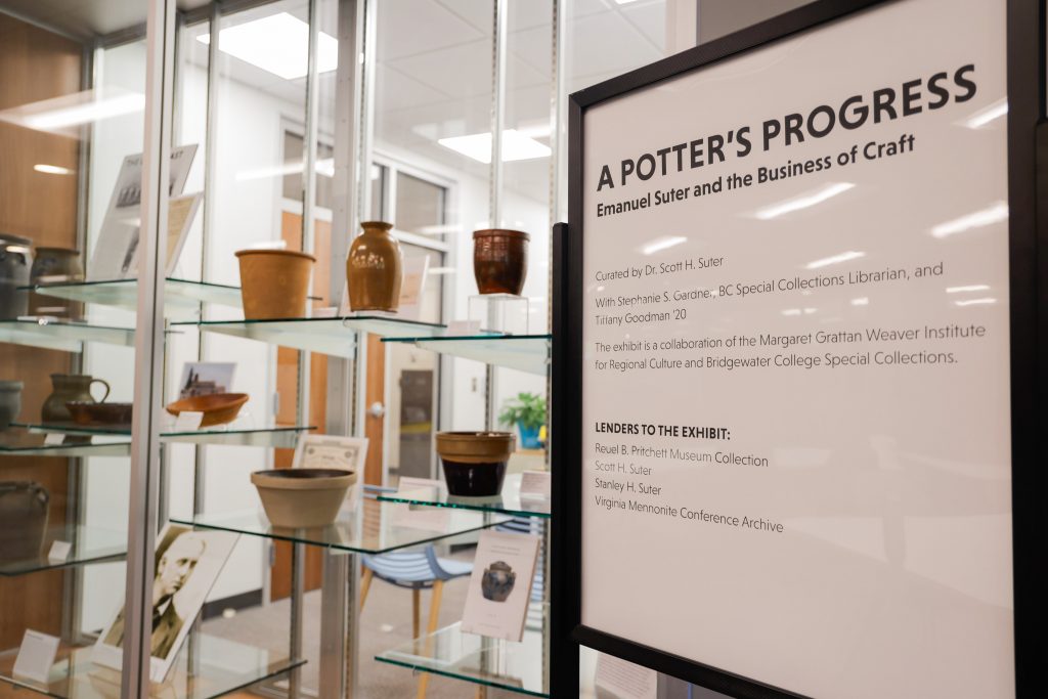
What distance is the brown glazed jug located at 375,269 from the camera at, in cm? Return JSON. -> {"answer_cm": 213.6}
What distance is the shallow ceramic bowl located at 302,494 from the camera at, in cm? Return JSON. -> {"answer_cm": 213.8}
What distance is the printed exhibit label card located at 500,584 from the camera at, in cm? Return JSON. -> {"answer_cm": 192.3}
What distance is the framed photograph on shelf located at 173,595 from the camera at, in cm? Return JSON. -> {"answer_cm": 227.2}
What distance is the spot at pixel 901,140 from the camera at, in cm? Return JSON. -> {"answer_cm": 124.4}
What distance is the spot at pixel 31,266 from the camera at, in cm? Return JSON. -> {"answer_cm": 252.5}
